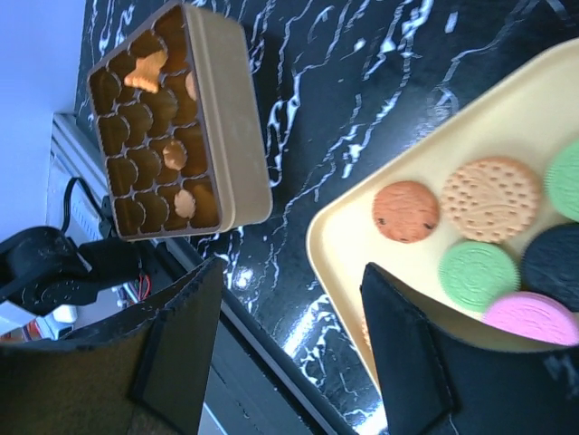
- required lateral move for the tan cookie at pixel (143, 77): left
- the orange cookie at pixel (404, 207) lateral offset from jaws (cm; positive means right): 7
- measured fingertip distance to the yellow tray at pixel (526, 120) (cm): 15
- the tan cookie at pixel (143, 77) z-depth (cm): 30
- camera range to the orange cookie at pixel (404, 207) (cm): 23
